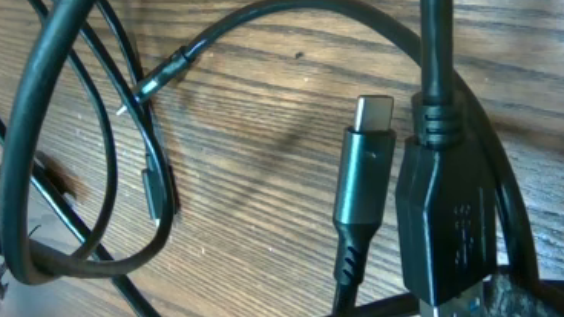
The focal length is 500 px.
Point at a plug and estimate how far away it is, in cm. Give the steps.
Position in the image: (445, 187)
Edge pixels: (399, 224), (494, 221)
Span in pixels = sqrt((494 - 399)**2 + (224 - 221)**2) = 95 px
Physical span ~ 1.7 cm
Depth = focal length * physical span / span in pixels = 500 * 1.7 / 95 = 8.9 cm
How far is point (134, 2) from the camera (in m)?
0.20
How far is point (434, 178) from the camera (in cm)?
8.3
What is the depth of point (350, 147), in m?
0.10
